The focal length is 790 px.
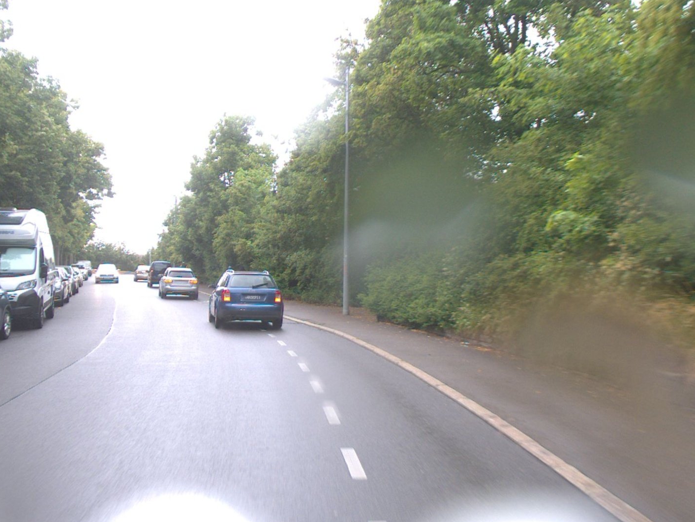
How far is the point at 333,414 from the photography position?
8348mm

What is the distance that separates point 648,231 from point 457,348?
5488 mm

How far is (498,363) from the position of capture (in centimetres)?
1252

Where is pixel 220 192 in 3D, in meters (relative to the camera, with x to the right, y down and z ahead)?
(-8.15, -4.17, 50.73)

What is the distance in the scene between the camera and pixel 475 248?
1610cm

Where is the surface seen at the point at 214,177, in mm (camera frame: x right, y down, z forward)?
(-8703, -5197, 51849)

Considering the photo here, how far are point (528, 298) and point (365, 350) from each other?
3.20 m

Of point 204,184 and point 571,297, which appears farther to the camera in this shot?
point 204,184

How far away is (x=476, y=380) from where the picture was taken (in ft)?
34.8

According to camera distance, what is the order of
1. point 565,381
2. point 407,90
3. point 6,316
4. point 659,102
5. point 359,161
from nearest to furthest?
point 565,381 < point 659,102 < point 6,316 < point 407,90 < point 359,161

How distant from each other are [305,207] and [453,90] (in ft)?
48.2

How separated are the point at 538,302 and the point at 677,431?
5016 millimetres

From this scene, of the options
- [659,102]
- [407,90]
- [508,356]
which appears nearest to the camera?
[659,102]

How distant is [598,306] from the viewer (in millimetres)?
11099

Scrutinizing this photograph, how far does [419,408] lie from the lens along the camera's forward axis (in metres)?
8.83

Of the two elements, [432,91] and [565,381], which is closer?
[565,381]

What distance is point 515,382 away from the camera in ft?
33.7

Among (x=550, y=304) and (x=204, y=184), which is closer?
(x=550, y=304)

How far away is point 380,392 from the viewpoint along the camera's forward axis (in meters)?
9.85

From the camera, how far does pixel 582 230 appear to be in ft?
41.6

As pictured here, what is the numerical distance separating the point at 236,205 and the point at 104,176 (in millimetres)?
10228

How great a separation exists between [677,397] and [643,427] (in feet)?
4.76

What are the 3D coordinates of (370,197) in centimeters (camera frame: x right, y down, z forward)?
(79, -211, 2765)
